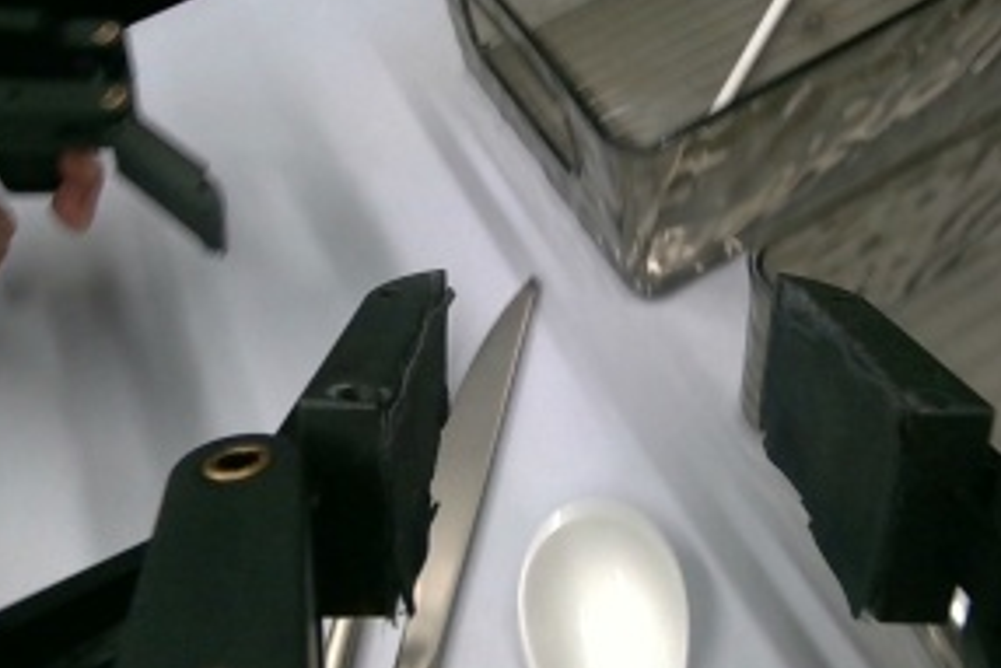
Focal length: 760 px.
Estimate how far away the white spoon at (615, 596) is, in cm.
19.3
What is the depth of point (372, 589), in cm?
7.1
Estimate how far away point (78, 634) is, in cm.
6.2
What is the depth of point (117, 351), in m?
0.286
